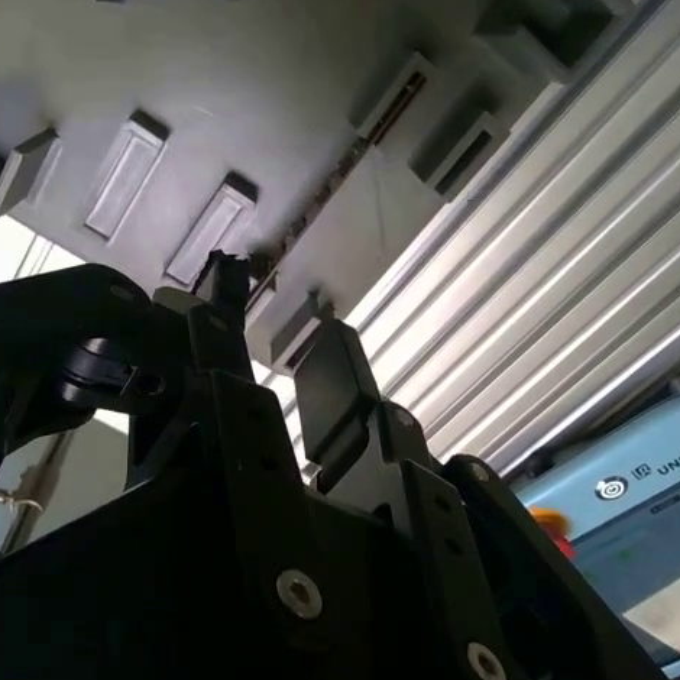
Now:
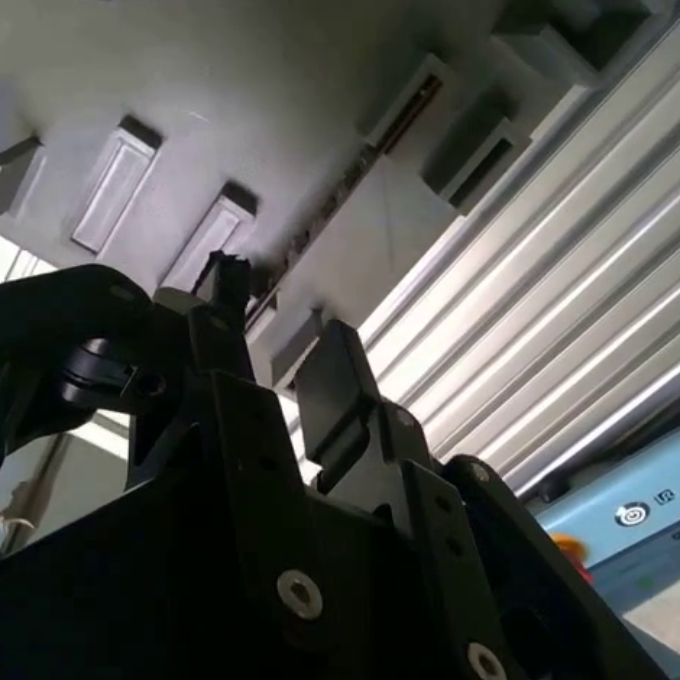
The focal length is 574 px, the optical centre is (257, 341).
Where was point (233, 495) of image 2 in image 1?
on the gripper
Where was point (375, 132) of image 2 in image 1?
[365, 125]
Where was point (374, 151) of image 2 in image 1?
[365, 142]
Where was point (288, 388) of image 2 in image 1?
[287, 365]
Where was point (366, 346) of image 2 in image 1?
[360, 327]
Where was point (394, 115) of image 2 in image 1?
[383, 108]
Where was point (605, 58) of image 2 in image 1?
[575, 57]
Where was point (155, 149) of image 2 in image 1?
[163, 141]
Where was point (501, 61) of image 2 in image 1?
[483, 58]
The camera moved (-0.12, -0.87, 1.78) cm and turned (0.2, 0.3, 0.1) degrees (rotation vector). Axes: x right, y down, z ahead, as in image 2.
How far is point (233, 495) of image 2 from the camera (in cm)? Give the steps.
Same point in image 1: it moves with the camera, so can't triangulate
Depth by eye ~ 7.1 cm
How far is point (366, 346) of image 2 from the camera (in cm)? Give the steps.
Same point in image 1: (360, 327)
Lens distortion: small
Without the rotation = (360, 327) rotated by (-0.2, -0.3, -0.1) degrees = (357, 329)
Shift in y = 329 - 346 = -17 px
Pixels from centre = 329 - 341 = -12 px
Depth = (focal length * move down - pixels from centre * move ahead) / shift = (574 * (-0.87) - (-12) * 1.78) / (-17) = (-499.38 - (-21.36)) / (-17) = -478.02 / (-17) = 28.1 cm
